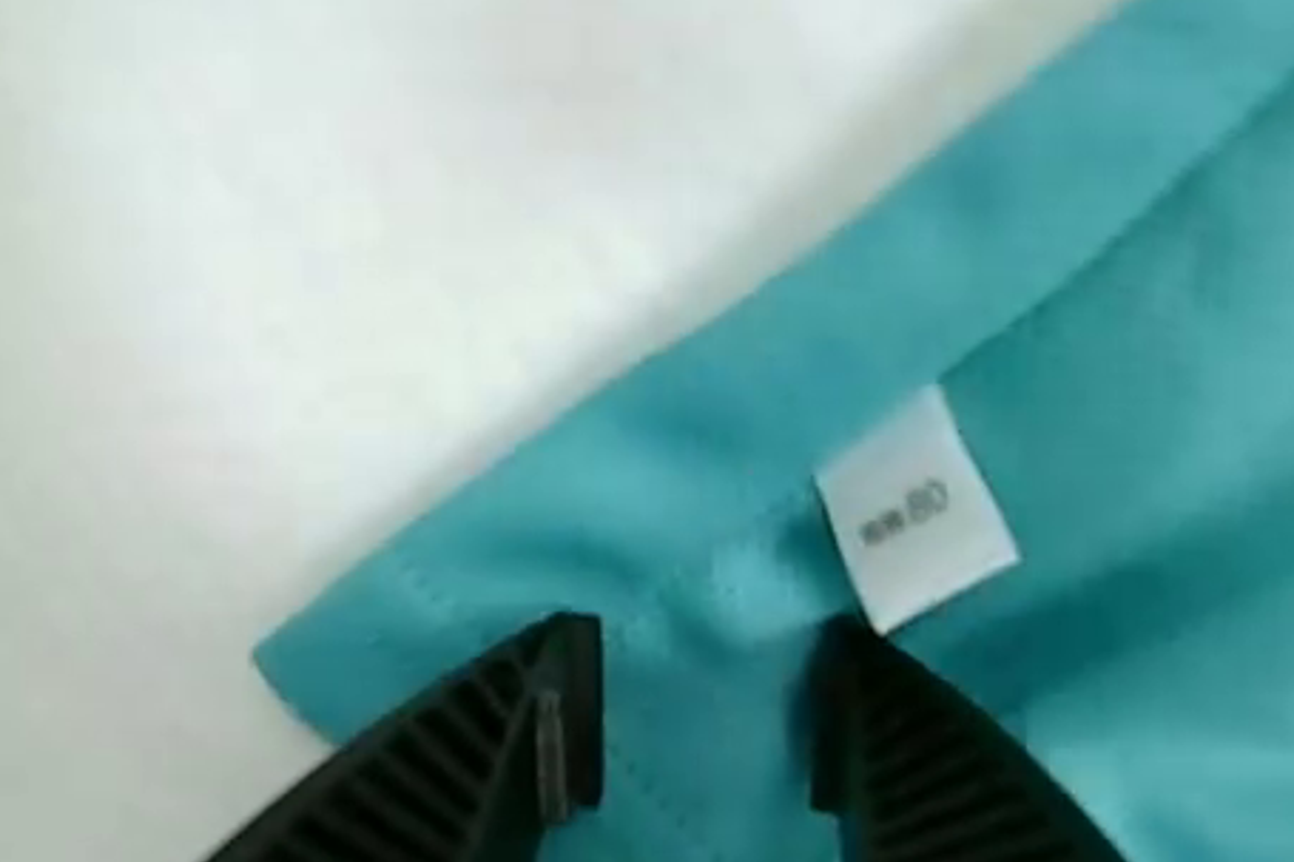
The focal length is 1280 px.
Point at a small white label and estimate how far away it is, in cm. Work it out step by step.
Pixel: (911, 510)
Edges: (868, 432), (949, 595)
Size in pixels = sqrt((949 - 868)**2 + (595 - 432)**2) = 182 px
Real size ~ 1.8 cm
Depth = focal length * real size / size in pixels = 1280 * 1.8 / 182 = 12.7 cm
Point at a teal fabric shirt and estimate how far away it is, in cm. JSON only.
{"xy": [1235, 288], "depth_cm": 11.9}
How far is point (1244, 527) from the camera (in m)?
0.12
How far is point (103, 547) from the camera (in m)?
0.13
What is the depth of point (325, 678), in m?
0.13
